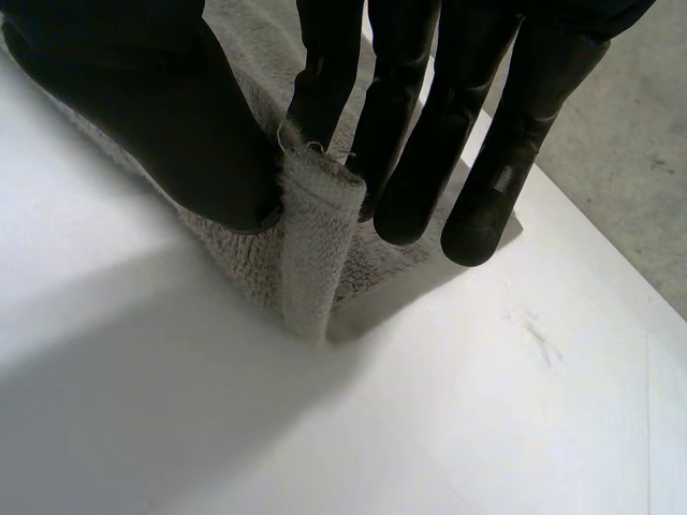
farther from viewpoint the spot at pixel [152, 261] vs the spot at pixel [72, 426]: spot at pixel [152, 261]
camera-nearest of the spot at pixel [353, 491] and the spot at pixel [564, 470]: spot at pixel [353, 491]
estimated 3D distance, the spot at pixel [410, 470] to the spot at pixel [258, 397] (metres): 0.07
depth at the spot at pixel [204, 306] (metres): 0.17
the spot at pixel [258, 397] camera range (metres): 0.16
